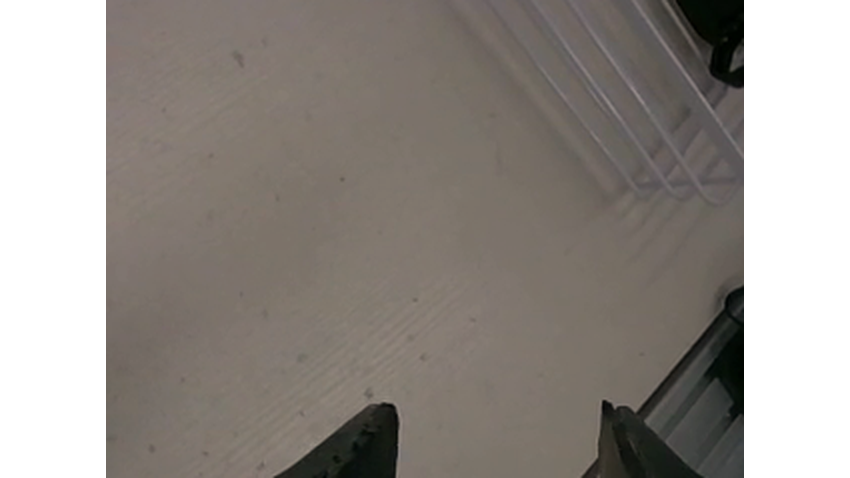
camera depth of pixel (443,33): 41.5 centimetres
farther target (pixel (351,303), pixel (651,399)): pixel (651,399)
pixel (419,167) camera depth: 39.7 centimetres
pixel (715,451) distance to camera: 44.4 centimetres
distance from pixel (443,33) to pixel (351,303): 14.9 centimetres
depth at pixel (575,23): 45.2 centimetres
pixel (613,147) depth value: 45.0 centimetres
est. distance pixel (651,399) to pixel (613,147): 14.8 centimetres
